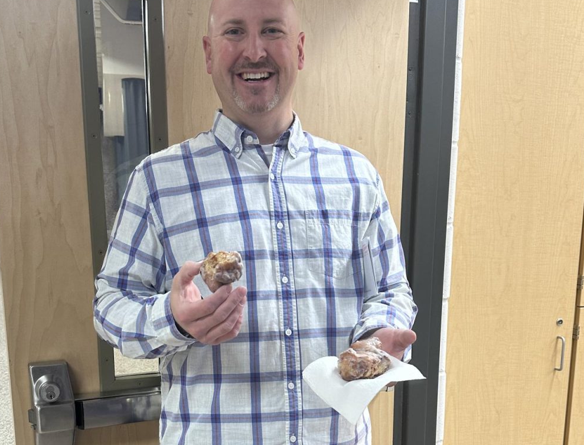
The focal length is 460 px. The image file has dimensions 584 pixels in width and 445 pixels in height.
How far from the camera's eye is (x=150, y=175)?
3.42ft

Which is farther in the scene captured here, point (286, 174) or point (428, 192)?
point (428, 192)

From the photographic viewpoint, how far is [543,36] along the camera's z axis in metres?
1.61

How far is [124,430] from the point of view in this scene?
1323 millimetres

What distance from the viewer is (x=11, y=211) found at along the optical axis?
3.83 feet

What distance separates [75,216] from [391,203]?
98 cm

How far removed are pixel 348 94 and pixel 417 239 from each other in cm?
53

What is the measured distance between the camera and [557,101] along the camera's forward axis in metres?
1.65

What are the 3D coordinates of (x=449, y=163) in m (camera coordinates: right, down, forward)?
(0.53, -0.20, 1.57)

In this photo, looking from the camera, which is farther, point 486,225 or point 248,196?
point 486,225

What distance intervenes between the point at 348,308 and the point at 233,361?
0.95 ft

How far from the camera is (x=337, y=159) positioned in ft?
3.79

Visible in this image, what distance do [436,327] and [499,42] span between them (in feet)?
3.29

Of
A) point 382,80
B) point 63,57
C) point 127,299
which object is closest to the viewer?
point 127,299

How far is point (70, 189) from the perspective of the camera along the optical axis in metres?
1.21

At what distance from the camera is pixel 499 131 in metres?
1.62

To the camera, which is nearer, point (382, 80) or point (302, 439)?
point (302, 439)

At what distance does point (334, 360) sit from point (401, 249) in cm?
41

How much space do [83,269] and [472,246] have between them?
1274mm

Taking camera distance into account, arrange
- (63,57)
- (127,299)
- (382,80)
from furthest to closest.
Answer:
(382,80), (63,57), (127,299)

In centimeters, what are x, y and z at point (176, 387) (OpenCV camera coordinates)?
(-26, 37, 101)

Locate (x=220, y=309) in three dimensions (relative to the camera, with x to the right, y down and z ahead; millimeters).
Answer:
(-124, 151, 790)

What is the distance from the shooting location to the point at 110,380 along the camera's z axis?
129cm
